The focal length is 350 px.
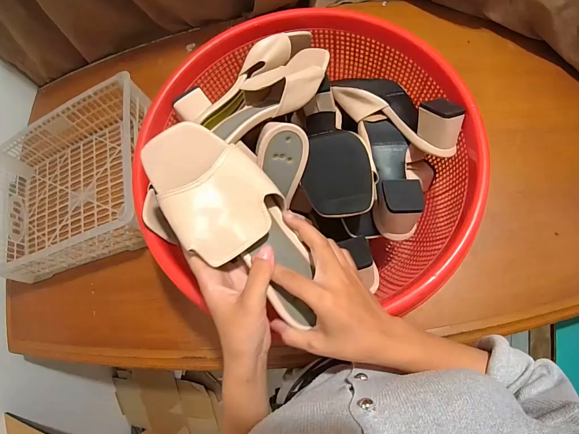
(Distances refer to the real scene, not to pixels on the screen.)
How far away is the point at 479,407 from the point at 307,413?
12.7 cm

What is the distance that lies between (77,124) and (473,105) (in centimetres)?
75.5

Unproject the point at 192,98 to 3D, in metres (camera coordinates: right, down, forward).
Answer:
(-0.135, -0.166, 0.455)

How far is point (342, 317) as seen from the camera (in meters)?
0.285

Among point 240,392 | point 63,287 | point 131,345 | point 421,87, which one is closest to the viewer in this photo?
point 240,392

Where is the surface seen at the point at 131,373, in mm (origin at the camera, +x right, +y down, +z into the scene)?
(-621, 603, 1160)

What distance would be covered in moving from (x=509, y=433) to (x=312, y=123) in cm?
46.5

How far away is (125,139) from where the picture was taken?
21.31 inches

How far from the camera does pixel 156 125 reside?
455 mm

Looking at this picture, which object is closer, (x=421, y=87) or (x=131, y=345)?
(x=421, y=87)

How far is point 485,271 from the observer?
20.51 inches

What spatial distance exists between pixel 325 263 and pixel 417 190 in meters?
0.164

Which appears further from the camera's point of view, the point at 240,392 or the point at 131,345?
the point at 131,345

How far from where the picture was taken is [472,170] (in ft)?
1.253

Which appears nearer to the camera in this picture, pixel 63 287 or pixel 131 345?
pixel 131 345

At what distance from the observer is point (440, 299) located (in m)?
0.526

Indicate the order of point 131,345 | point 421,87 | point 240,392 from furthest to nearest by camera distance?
point 131,345, point 421,87, point 240,392

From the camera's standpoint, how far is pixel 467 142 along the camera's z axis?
0.397m

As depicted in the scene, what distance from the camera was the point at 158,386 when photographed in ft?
3.719

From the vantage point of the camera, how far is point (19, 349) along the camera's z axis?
606mm

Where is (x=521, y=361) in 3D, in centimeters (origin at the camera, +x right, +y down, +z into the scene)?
(24.5, 15.1, 28.4)

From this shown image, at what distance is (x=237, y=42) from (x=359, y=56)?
7.71 inches

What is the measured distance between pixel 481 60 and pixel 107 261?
2.980ft
